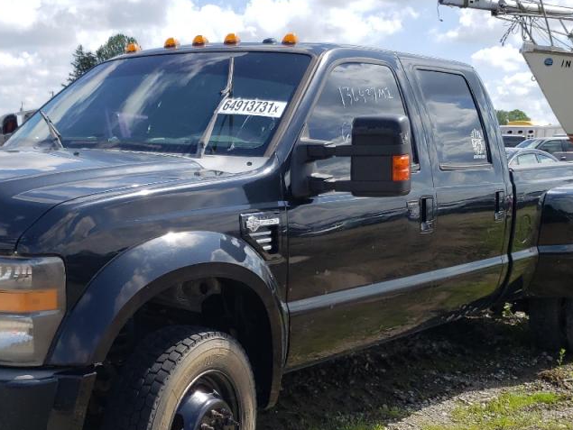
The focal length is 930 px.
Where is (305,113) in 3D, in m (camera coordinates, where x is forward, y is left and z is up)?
(4.30, -0.08, 0.46)

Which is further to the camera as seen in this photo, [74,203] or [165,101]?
[165,101]

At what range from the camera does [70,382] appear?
3.04 meters

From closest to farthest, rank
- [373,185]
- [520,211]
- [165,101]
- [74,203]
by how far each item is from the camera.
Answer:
[74,203], [373,185], [165,101], [520,211]

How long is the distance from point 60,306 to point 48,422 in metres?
0.39

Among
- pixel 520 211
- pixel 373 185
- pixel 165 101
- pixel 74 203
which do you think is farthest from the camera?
pixel 520 211

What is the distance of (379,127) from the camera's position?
12.2ft

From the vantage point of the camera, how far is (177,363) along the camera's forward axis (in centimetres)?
334

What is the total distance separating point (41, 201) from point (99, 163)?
2.25ft

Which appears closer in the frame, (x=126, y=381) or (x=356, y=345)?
(x=126, y=381)

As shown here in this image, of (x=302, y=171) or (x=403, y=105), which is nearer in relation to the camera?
(x=302, y=171)

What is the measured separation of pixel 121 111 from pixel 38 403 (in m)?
1.94

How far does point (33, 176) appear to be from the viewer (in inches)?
133

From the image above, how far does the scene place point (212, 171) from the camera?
12.6ft

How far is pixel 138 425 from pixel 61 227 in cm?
75

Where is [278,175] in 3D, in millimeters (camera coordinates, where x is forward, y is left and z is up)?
(4019, 37, 167)

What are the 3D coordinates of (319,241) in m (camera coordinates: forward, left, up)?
(4.18, -0.15, -0.12)

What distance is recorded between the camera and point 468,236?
5310mm

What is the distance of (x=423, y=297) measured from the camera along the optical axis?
4974 millimetres

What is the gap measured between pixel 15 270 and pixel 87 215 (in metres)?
0.32

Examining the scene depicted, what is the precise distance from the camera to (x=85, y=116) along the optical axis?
15.2ft

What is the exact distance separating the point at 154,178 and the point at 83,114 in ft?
4.06

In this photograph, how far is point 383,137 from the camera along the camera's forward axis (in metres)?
3.73
